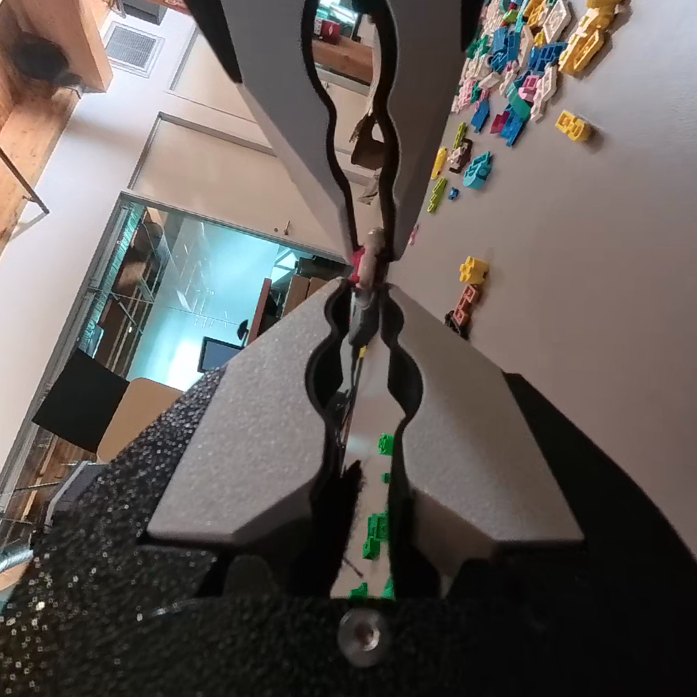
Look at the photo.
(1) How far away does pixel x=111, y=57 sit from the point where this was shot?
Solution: approximately 428.0 cm
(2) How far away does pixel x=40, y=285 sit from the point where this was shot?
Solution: approximately 371.8 cm
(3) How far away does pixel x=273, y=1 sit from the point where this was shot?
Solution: approximately 10.9 cm
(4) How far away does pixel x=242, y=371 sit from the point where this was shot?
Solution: approximately 9.6 cm
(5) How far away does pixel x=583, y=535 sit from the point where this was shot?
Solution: approximately 6.5 cm
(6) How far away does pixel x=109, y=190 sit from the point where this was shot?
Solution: approximately 402.3 cm
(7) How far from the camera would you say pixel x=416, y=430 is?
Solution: approximately 8.1 cm
